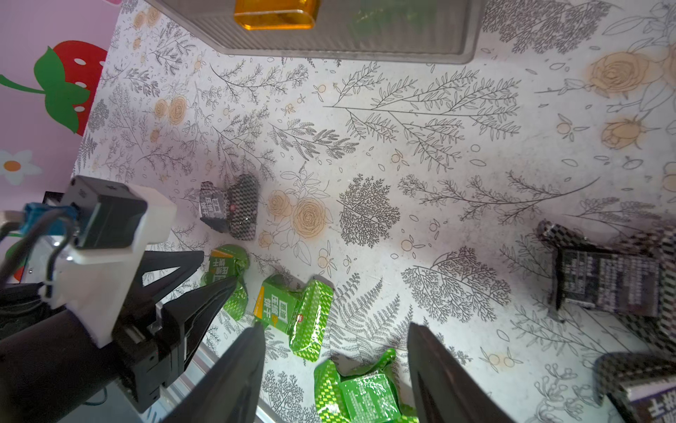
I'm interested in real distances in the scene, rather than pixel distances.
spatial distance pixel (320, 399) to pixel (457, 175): 8.4 inches
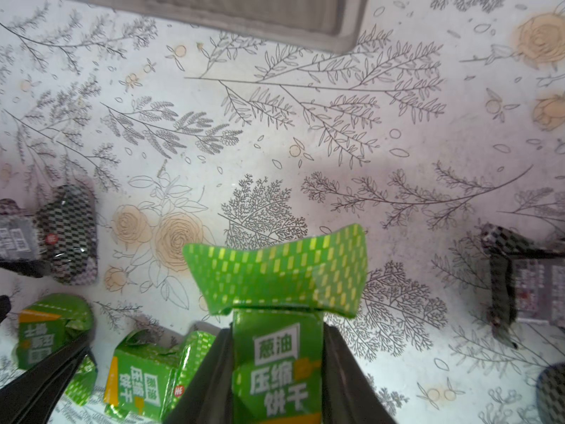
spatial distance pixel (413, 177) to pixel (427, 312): 3.0 inches
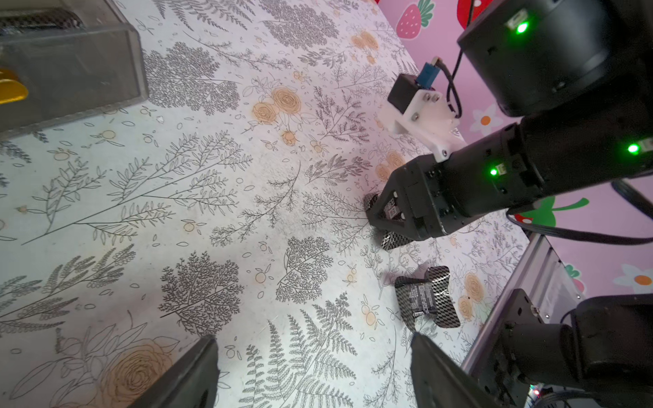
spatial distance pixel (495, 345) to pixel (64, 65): 19.7 inches
